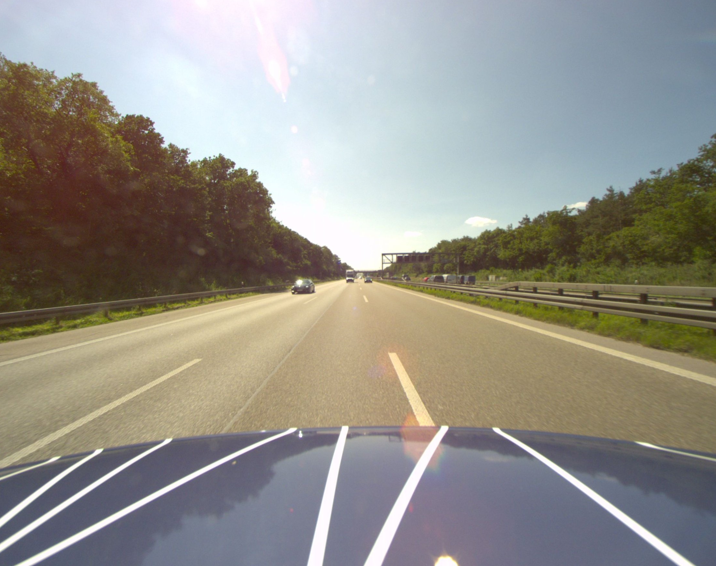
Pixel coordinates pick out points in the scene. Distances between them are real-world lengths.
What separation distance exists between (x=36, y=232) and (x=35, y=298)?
17.8ft

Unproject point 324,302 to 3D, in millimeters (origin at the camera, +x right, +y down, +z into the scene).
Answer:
(-2266, 1251, 18956)

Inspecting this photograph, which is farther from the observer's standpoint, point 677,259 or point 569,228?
point 569,228

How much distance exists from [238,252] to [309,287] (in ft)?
58.9

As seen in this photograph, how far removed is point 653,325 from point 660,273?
113 ft

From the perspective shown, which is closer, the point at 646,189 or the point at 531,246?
the point at 646,189

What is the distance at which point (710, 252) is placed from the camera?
28428 millimetres

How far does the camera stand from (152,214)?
928 inches

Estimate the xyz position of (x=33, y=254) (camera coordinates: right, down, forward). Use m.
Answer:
(-17.68, -1.56, 15.19)

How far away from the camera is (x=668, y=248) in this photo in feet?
104

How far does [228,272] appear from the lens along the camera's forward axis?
37945 millimetres

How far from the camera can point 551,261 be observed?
51073 mm

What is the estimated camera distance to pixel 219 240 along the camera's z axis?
36351 millimetres

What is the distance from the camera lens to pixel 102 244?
20.0 metres

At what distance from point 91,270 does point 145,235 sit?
790cm

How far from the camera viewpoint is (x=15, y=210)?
56.2 feet

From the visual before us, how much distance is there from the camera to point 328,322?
35.1ft

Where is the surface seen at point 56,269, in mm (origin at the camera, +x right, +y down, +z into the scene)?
(-16978, -736, 15722)

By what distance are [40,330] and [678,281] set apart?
1711 inches

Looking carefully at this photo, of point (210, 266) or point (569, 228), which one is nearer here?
point (210, 266)

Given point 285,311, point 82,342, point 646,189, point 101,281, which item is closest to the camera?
point 82,342

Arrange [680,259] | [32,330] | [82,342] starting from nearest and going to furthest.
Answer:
[82,342]
[32,330]
[680,259]

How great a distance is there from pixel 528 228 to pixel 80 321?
66.7 m
